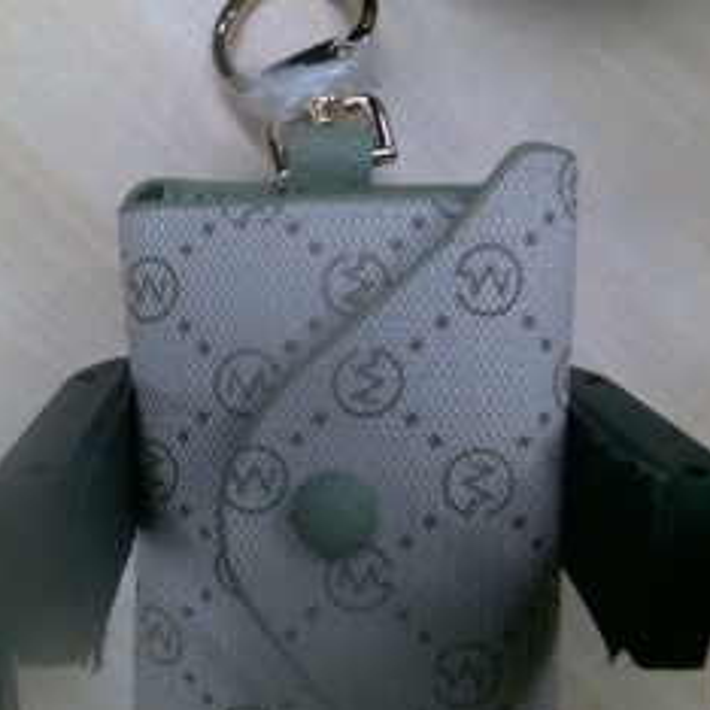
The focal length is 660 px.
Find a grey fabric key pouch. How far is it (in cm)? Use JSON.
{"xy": [350, 317], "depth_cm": 7.8}
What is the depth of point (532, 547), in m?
0.08
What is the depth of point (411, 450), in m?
0.08
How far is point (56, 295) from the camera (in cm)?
12.3
